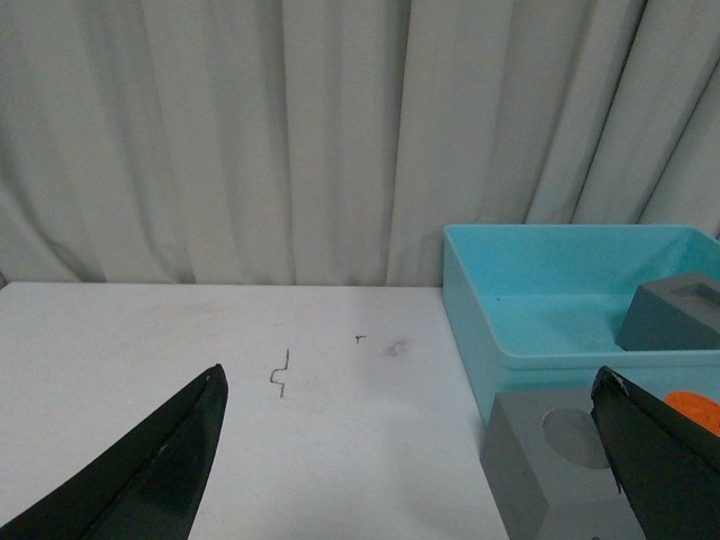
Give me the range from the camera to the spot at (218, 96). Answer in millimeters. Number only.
453
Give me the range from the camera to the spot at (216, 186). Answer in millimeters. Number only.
508
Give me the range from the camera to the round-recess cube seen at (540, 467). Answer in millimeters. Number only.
282
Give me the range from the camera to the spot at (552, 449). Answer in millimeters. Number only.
293
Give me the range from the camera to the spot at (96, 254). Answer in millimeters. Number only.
578
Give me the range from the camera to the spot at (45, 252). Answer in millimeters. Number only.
577
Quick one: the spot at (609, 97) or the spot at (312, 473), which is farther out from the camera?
spot at (609, 97)
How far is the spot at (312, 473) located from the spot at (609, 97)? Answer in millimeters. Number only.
477
